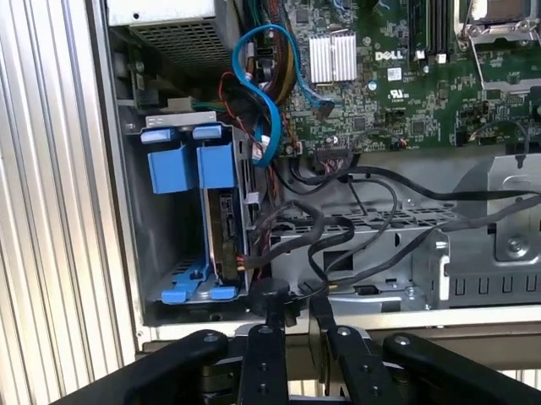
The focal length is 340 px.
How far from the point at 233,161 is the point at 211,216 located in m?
0.039

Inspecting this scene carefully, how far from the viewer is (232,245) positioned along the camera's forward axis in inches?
8.44

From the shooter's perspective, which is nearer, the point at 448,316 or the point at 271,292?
the point at 448,316

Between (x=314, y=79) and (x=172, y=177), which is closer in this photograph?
(x=172, y=177)

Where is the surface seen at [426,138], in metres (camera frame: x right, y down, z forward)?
(0.155, -0.068, 0.332)

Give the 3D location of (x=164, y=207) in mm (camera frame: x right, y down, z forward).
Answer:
(-85, 1, 266)

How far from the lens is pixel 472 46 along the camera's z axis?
1.028ft

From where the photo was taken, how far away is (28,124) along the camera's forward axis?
0.362m

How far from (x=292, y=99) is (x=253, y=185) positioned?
0.109m

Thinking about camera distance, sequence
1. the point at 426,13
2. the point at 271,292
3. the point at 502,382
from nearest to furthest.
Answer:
the point at 502,382
the point at 271,292
the point at 426,13

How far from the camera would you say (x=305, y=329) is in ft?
0.680

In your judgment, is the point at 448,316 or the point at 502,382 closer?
the point at 502,382

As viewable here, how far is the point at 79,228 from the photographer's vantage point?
381 mm

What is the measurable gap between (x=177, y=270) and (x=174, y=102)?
0.135 m

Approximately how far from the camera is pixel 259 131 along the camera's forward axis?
29.5 cm

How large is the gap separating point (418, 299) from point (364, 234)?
0.062m

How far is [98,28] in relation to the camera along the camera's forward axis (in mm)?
185

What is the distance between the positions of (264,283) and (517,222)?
0.672 feet

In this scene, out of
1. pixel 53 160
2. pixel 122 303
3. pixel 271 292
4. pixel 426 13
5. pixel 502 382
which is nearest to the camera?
pixel 502 382

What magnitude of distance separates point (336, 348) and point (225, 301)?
0.432 feet

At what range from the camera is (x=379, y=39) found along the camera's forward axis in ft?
1.043

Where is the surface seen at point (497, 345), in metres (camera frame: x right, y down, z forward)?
(0.140, 0.086, 0.204)

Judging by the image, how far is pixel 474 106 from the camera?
32.5 centimetres
